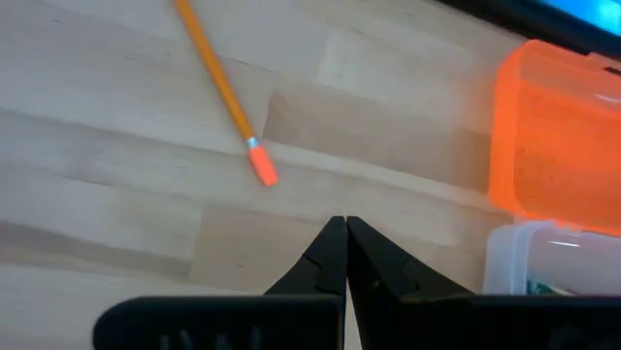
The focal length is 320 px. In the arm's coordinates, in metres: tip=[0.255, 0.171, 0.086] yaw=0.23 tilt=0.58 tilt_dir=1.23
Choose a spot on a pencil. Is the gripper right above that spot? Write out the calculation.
Pencil: at (218, 82)
Where the gripper would land: (279, 227)
Offset right in the image ≈ -0.040 m
Offset up in the image ≈ 0.091 m
Image right, in the arm's axes = (cos(yaw), sin(yaw)) = (cos(0.23), sin(0.23)) = (0.974, 0.228)
Image up, in the arm's axes = (-sin(yaw), cos(yaw)) = (-0.228, 0.974)
Move = offset right * image right + offset up * image up = -0.040 * (0.974, 0.228) + 0.091 * (-0.228, 0.974) = (-0.060, 0.080) m
Target = tip + move = (0.255, 0.171) + (-0.060, 0.080) = (0.195, 0.251) m
Distance to move = sqrt((-0.060)^2 + 0.080^2) = 0.100 m
Lined up (within 0.02 m)? 0.100 >= 0.02, so no
